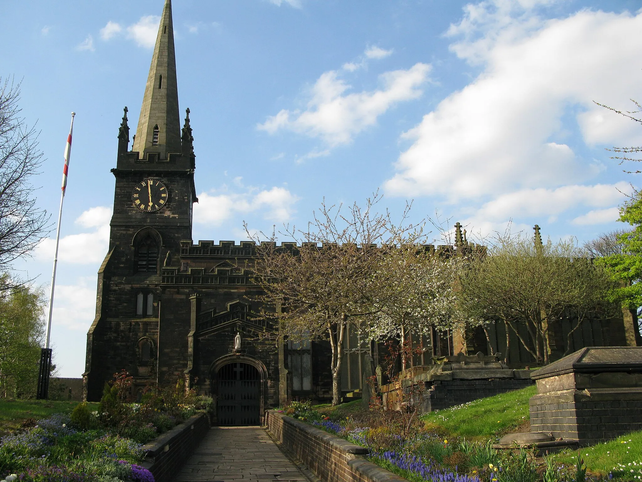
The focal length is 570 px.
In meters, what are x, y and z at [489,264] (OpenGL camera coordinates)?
(8.26, -1.16, -27.98)

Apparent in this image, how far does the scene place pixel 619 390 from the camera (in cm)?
789

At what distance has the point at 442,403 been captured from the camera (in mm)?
14273

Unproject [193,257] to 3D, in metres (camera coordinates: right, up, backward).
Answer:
(-8.35, -1.08, -37.25)

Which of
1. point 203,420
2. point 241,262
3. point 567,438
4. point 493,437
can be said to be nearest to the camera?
point 567,438

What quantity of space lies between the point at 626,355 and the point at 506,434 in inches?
96.3

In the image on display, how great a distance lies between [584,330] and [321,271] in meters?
19.3

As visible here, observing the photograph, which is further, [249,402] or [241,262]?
[241,262]

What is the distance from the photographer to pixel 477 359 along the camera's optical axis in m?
15.7

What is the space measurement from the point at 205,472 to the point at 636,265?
2451 centimetres

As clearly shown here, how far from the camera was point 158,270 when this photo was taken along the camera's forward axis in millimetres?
38906

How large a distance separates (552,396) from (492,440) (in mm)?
1254

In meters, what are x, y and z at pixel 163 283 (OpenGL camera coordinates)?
(-9.00, -2.43, -32.62)

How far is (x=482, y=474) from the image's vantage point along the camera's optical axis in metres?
6.56

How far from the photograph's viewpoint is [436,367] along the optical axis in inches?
594

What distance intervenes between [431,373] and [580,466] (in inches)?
348

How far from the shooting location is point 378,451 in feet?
29.7

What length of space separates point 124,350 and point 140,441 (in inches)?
1046

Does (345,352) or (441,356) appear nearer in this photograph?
(441,356)

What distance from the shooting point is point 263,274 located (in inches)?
1122

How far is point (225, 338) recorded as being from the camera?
1152 inches

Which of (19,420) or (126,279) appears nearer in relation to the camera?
(19,420)

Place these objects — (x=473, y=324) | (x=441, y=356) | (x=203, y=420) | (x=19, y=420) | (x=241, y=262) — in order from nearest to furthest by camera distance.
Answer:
1. (x=19, y=420)
2. (x=441, y=356)
3. (x=203, y=420)
4. (x=473, y=324)
5. (x=241, y=262)
